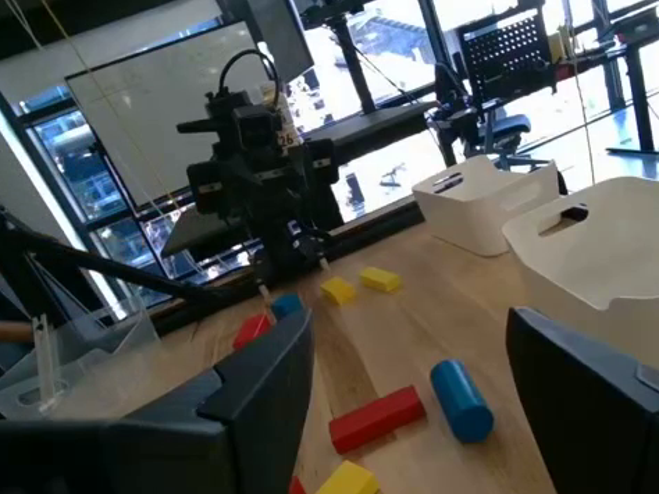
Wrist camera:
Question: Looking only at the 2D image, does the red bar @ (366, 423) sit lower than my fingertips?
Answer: Yes.

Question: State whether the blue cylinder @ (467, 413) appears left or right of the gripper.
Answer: The blue cylinder @ (467, 413)? right.

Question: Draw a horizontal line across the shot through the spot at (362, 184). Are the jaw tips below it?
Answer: Yes.

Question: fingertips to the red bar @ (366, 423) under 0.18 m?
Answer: no

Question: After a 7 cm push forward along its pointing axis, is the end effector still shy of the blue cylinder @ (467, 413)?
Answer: yes

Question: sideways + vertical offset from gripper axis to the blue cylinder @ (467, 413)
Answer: The gripper should go 0.054 m to the right and 0.160 m down.

